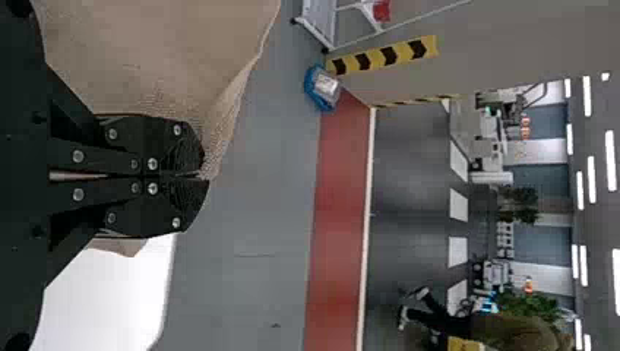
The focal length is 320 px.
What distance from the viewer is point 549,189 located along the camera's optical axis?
12.378 meters

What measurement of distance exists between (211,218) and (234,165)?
295 mm

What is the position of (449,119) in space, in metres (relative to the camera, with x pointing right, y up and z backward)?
(2.613, 1.065, -6.129)

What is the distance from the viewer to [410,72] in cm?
225.5

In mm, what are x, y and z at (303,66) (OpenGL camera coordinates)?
(-76, 729, -2149)

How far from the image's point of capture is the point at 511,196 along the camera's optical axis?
512.56 inches

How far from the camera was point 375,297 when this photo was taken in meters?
3.091

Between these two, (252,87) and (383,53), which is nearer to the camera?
(252,87)

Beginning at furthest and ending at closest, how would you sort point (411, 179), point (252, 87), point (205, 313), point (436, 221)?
point (436, 221) > point (411, 179) > point (252, 87) > point (205, 313)

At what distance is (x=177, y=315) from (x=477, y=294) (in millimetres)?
8593

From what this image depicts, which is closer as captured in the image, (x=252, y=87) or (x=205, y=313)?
(x=205, y=313)

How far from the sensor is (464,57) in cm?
201.3

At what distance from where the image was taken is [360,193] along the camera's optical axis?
2856 mm

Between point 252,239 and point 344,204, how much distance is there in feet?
3.486

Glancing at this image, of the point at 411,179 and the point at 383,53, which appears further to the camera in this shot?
the point at 411,179

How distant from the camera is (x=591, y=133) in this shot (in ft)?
27.059

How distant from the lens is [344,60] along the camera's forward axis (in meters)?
2.284

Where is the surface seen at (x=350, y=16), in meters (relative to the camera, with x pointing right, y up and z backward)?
(0.259, 1.150, -2.310)

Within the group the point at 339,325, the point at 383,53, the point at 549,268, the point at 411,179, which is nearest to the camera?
the point at 383,53

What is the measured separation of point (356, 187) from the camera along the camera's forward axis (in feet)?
9.132

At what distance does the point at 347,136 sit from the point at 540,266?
13573 mm

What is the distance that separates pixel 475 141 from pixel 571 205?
7.496 metres

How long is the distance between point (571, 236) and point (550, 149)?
336.8 centimetres
